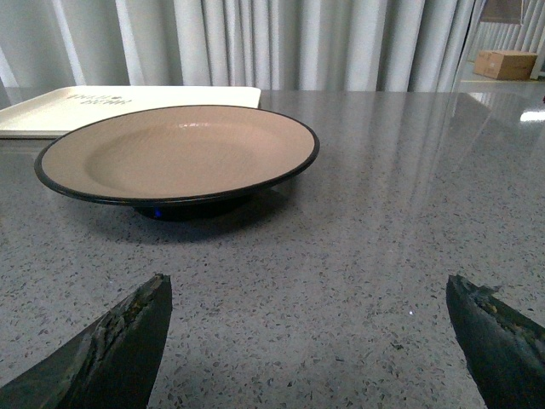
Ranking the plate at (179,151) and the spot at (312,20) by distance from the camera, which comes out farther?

spot at (312,20)

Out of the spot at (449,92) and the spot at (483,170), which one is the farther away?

spot at (449,92)

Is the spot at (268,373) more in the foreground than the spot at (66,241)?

Yes

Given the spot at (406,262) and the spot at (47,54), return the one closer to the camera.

spot at (406,262)

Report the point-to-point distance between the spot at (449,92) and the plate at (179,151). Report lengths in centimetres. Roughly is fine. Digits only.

59

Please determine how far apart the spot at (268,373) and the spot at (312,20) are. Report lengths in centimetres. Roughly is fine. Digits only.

66

